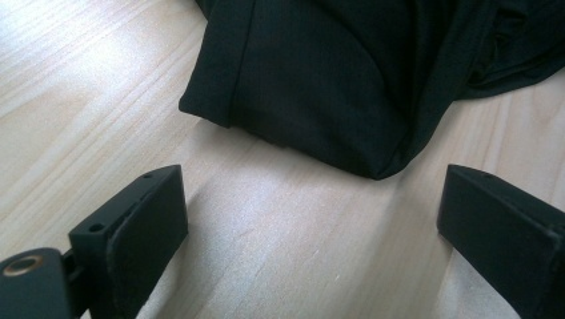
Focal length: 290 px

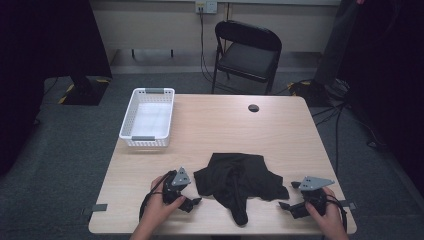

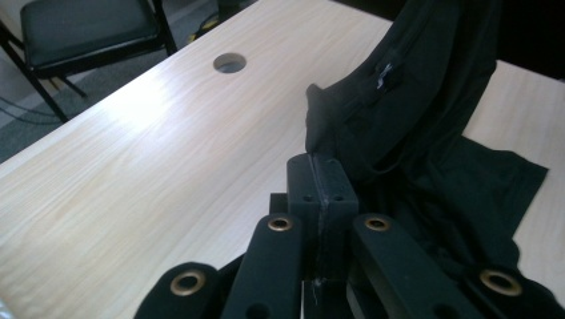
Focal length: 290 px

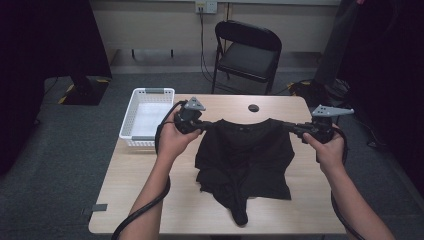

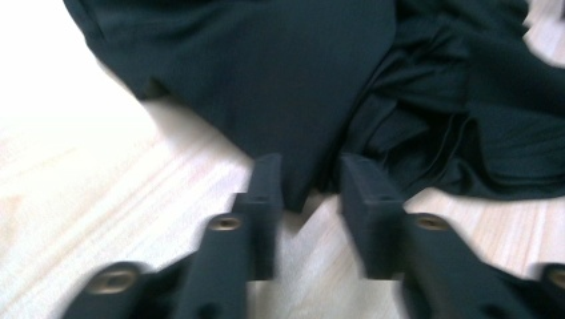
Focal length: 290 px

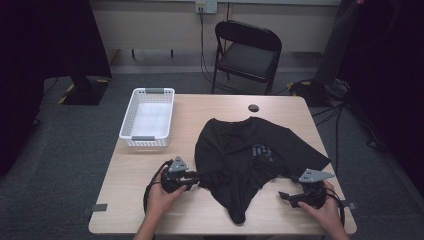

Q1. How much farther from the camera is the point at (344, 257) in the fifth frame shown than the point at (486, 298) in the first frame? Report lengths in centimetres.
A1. 3.0 centimeters.

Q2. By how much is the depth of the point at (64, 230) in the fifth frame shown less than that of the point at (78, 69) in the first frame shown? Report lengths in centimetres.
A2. 2.7 centimeters.

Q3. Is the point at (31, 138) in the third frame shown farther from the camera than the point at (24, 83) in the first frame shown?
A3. Yes.

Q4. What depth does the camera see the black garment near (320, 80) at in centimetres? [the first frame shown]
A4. Roughly 9.9 centimeters.

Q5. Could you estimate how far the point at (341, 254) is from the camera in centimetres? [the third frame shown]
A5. Roughly 8.0 centimeters.

